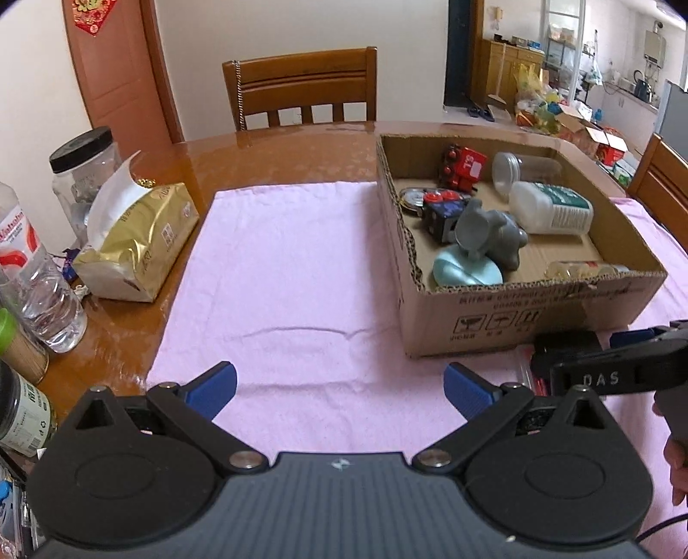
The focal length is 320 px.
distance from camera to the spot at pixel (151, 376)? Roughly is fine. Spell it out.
Twenty-two centimetres

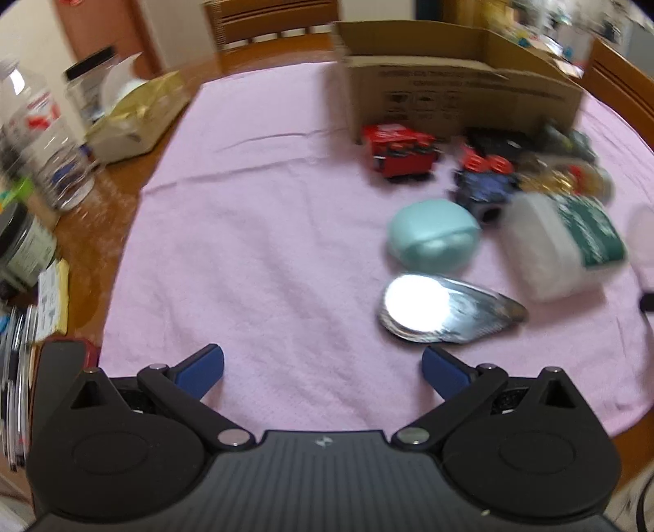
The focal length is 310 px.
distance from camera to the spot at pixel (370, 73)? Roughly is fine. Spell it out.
Nineteen centimetres

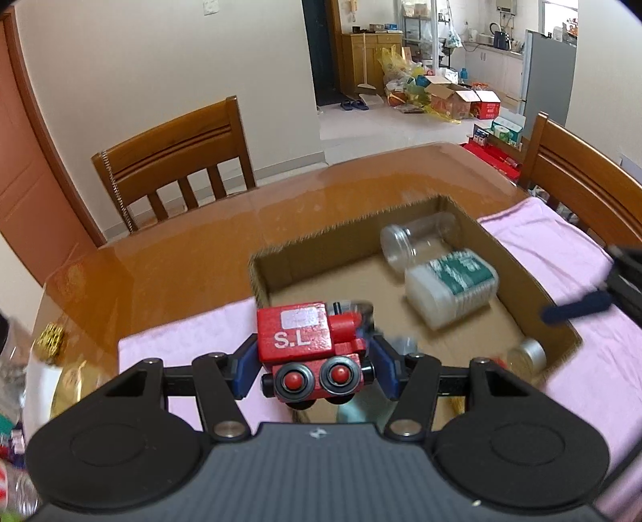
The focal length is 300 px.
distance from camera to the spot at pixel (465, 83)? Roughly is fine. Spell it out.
Three hundred fifteen centimetres

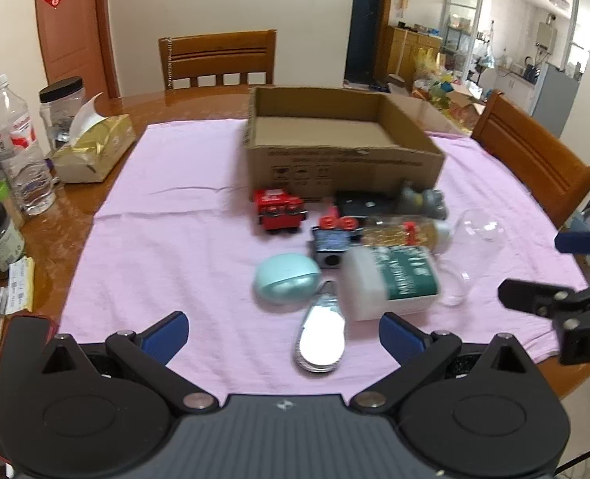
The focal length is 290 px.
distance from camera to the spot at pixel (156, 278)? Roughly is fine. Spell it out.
Twenty-six centimetres

